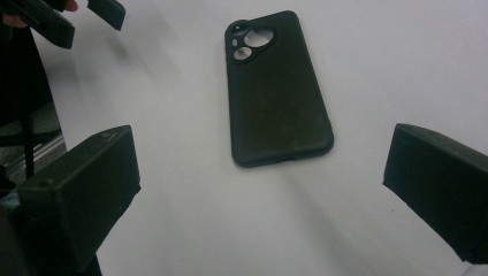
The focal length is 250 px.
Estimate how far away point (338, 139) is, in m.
0.188
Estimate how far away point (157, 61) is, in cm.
28.5
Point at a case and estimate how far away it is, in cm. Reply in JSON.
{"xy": [276, 92], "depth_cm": 21.0}
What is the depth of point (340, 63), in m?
0.223
